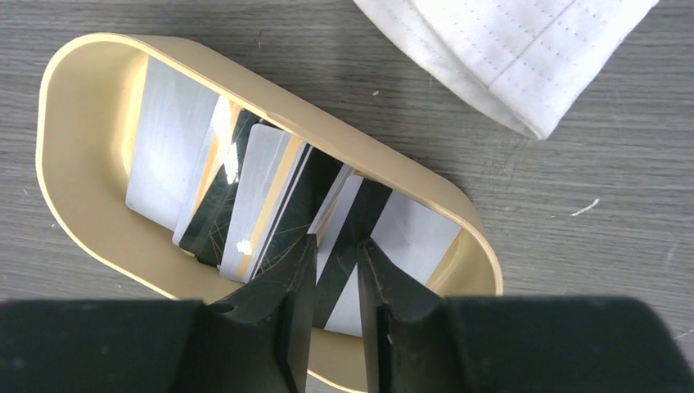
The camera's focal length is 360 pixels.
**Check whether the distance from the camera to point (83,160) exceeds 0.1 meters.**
Yes

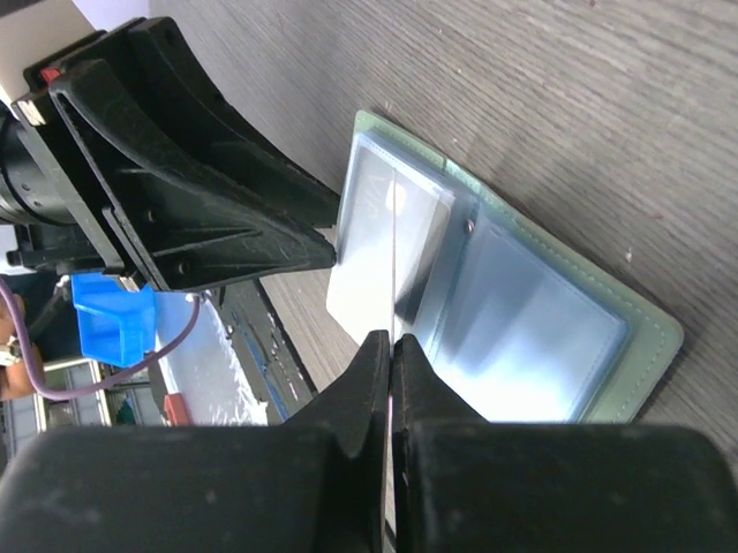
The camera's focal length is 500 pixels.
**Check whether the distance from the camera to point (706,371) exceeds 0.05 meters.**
Yes

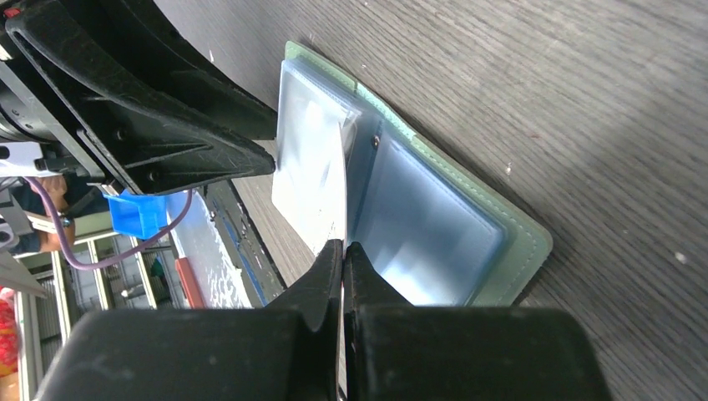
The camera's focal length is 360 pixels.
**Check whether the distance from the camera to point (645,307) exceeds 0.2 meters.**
No

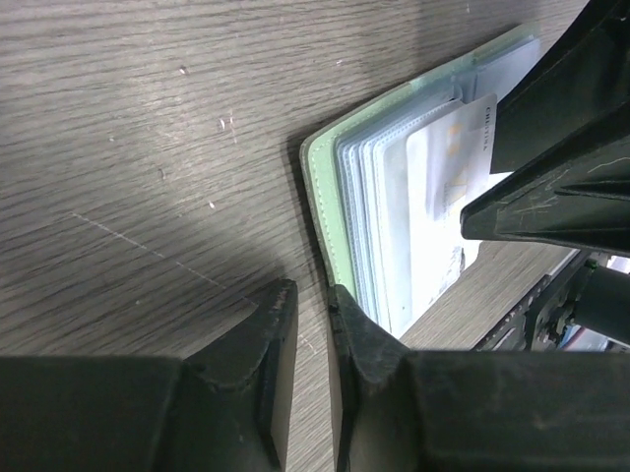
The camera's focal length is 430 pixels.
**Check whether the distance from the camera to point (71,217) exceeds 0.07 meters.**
Yes

